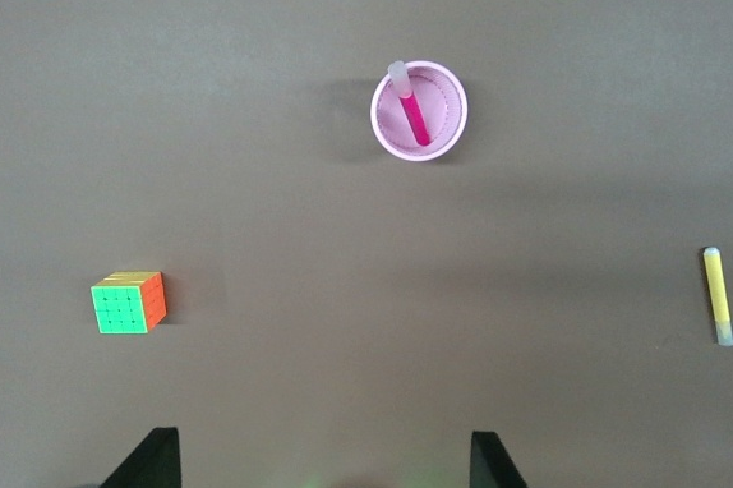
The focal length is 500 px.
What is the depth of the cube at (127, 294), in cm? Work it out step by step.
True size ≈ 7.4 cm
Endpoints: (126, 273), (131, 333)
Size in pixels = √((131 − 126)² + (333 − 273)²) = 60 px
Depth = focal length × true size / size in pixels = 500 × 7.4 / 60 = 61.7 cm
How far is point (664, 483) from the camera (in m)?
0.687
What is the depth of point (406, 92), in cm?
46.2
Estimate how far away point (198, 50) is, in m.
0.543
